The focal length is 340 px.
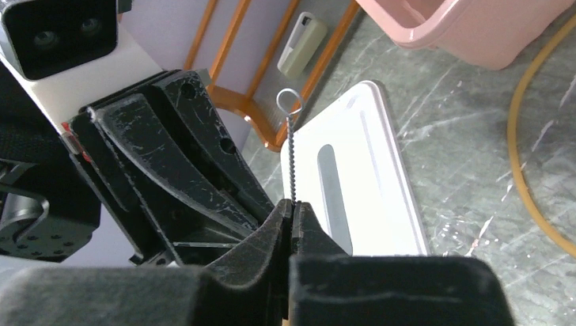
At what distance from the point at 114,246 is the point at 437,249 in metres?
0.639

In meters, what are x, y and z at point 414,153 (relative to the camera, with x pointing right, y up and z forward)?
(0.149, 0.011, 0.395)

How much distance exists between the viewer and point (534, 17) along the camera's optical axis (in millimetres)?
272

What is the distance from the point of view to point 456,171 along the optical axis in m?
0.349

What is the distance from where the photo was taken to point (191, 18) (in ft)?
1.929

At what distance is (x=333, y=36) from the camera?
0.516 meters

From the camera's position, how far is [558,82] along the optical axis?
0.285m

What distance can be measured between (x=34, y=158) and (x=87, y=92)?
75 mm

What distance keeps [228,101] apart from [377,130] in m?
0.328

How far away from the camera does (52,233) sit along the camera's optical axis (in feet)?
0.825

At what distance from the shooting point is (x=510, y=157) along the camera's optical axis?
303 mm

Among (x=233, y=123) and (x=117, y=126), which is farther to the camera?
(x=233, y=123)

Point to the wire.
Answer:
[292, 150]

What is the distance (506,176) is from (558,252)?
7.6 centimetres

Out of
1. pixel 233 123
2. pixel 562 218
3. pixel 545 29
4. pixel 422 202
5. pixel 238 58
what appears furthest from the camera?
pixel 233 123

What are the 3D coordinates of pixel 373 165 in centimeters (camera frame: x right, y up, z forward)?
(10.6, -0.3, 42.2)

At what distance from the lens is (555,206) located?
273mm

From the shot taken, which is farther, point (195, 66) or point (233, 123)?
point (233, 123)
